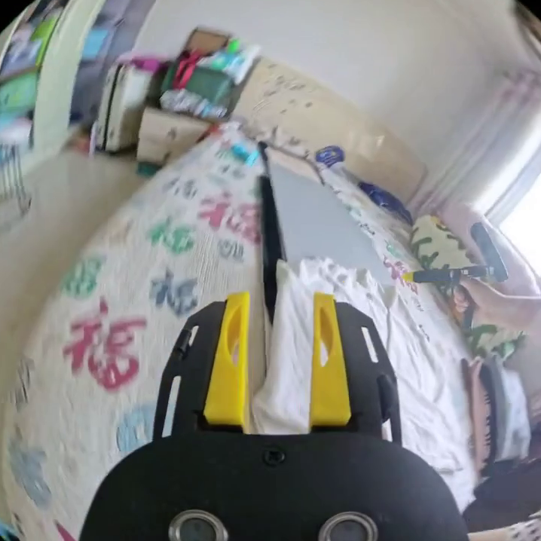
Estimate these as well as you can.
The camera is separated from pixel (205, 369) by 7 cm.
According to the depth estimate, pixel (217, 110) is 115 cm from the camera.
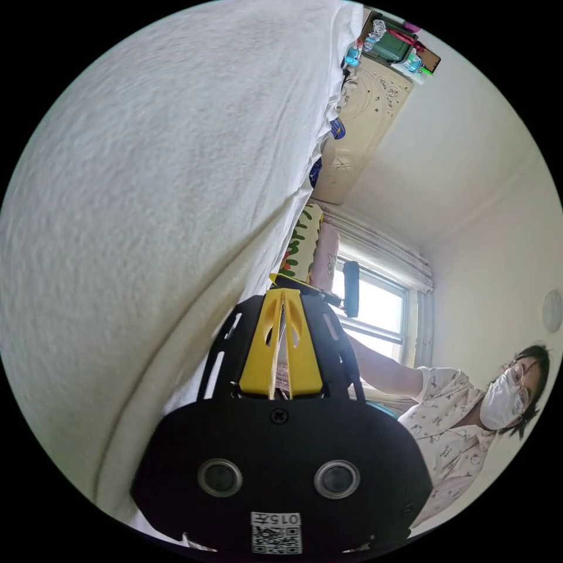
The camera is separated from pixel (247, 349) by 8 cm.
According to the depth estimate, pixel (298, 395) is 6 cm from the camera.
